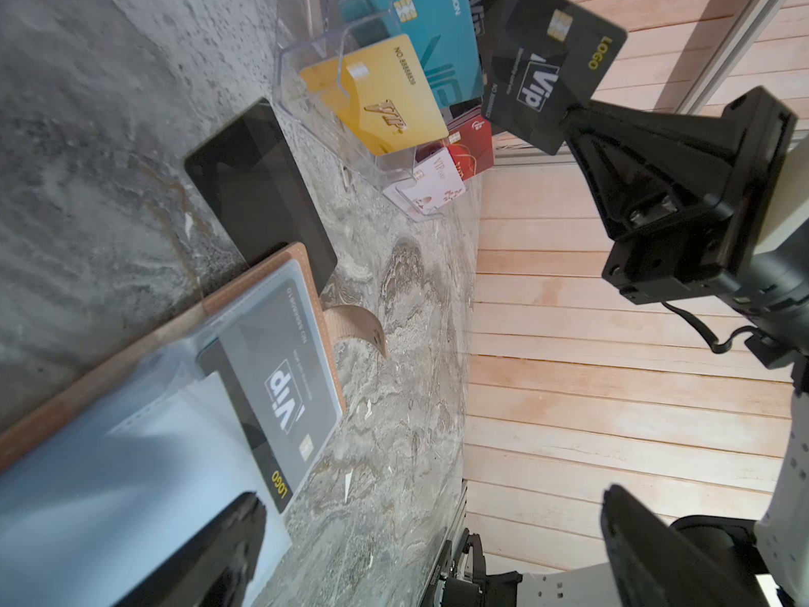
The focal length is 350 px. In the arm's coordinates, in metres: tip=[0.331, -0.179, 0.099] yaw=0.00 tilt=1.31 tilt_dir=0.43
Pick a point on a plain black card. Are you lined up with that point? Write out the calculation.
Plain black card: pixel (260, 188)
Spot straight below the gripper: (205, 470)
Offset right in the picture ≈ 0.036 m
Offset up in the picture ≈ 0.096 m
Picture right, in the arm's axes = (cos(yaw), sin(yaw)) = (cos(0.00), sin(0.00)) = (1.000, 0.000)
Picture up, in the arm's axes = (-sin(yaw), cos(yaw)) = (0.000, 1.000)
Move = offset right × picture right + offset up × picture up = 0.036 × (1.000, 0.000) + 0.096 × (0.000, 1.000) = (0.036, 0.096) m
Target = tip + move = (0.331, -0.179) + (0.036, 0.096) = (0.367, -0.083) m
Length of the move = √(0.036² + 0.096²) = 0.103 m
Lined up (within 0.02 m)? 0.103 ≥ 0.02, so no
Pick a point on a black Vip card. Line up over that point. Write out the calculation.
Black Vip card: pixel (549, 72)
Spot straight below the gripper: (205, 470)
Offset right in the picture ≈ 0.098 m
Offset up in the picture ≈ 0.157 m
Picture right, in the arm's axes = (cos(yaw), sin(yaw)) = (cos(0.00), sin(0.00)) = (1.000, 0.000)
Picture up, in the arm's axes = (-sin(yaw), cos(yaw)) = (0.000, 1.000)
Move = offset right × picture right + offset up × picture up = 0.098 × (1.000, 0.000) + 0.157 × (0.000, 1.000) = (0.098, 0.157) m
Target = tip + move = (0.331, -0.179) + (0.098, 0.157) = (0.429, -0.022) m
Length of the move = √(0.098² + 0.157²) = 0.185 m
Already lined up (within 0.02 m)? 0.185 ≥ 0.02, so no
